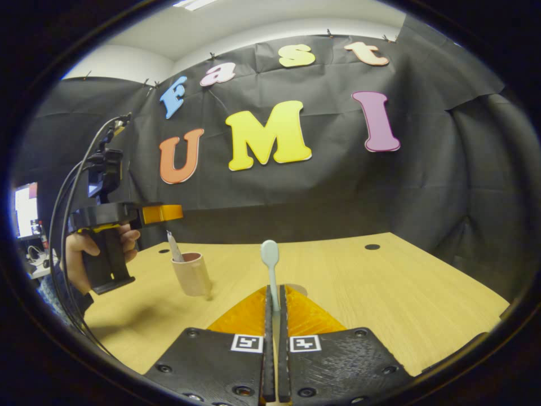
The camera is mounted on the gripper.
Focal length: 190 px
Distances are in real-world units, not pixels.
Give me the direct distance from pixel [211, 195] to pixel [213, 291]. 50.4 cm
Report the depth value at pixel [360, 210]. 61.5 cm.
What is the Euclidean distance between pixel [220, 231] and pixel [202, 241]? Roughly 12.6 cm.
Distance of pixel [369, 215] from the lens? 60.9 cm from the camera.
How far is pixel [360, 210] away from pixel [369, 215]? Just about 4.4 cm.
